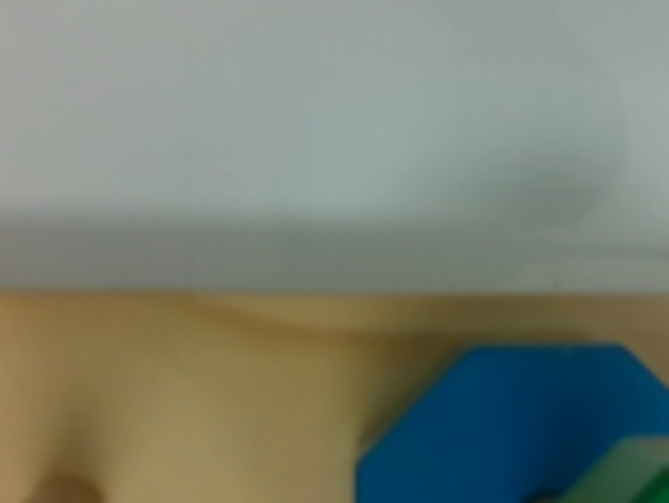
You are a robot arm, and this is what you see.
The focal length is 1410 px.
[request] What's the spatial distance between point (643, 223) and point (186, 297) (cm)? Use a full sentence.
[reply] In the real scene, point (643, 223) and point (186, 297) are separated by 9.7cm, point to point.
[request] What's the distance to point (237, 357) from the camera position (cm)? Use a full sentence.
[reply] Point (237, 357) lies at roughly 28.0cm from the camera.
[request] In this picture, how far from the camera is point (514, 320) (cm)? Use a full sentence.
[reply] Seen from the camera, point (514, 320) lies at a depth of 28.0cm.
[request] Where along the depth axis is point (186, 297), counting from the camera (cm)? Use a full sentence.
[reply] The image puts point (186, 297) at a depth of 28.0cm.
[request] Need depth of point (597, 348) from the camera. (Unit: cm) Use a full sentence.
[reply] Seen from the camera, point (597, 348) lies at a depth of 25.1cm.
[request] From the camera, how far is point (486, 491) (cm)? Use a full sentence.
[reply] Along the camera's viewing axis, point (486, 491) is 25.1cm out.
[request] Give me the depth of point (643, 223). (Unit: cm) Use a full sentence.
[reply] In camera coordinates, point (643, 223) has a depth of 29.7cm.
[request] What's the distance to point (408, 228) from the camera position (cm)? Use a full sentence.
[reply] The image puts point (408, 228) at a depth of 29.8cm.
